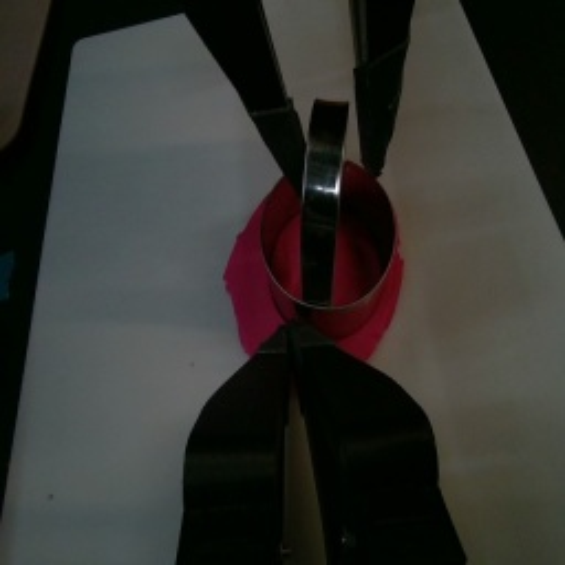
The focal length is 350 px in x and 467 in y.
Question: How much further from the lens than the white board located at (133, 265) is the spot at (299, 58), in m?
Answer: 0.035 m

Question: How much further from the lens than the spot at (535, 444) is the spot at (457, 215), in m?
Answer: 0.036 m

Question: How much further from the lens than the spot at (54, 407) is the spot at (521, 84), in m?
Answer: 0.033 m

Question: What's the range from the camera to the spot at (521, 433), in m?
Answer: 0.137 m

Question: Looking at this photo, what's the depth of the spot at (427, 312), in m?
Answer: 0.157 m

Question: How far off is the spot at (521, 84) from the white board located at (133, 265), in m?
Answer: 0.233 m

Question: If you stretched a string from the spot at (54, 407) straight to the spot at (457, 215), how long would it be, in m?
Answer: 0.210 m

